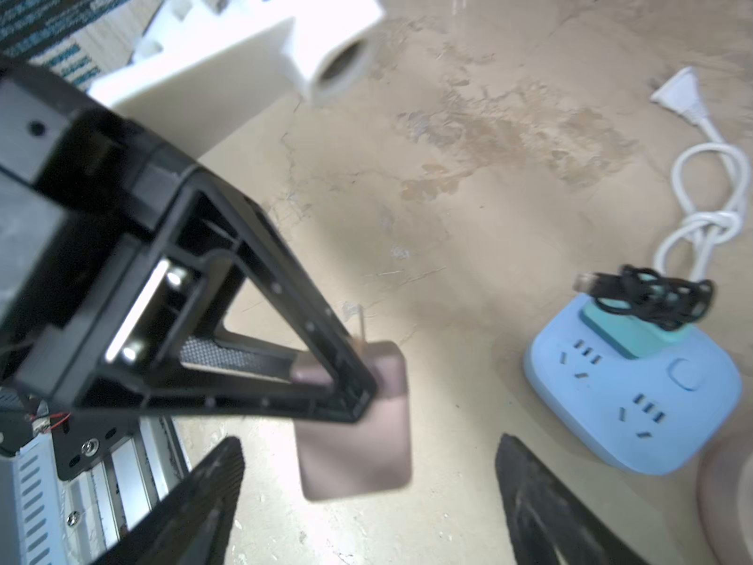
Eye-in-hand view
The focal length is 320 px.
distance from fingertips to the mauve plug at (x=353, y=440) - 0.016 m.
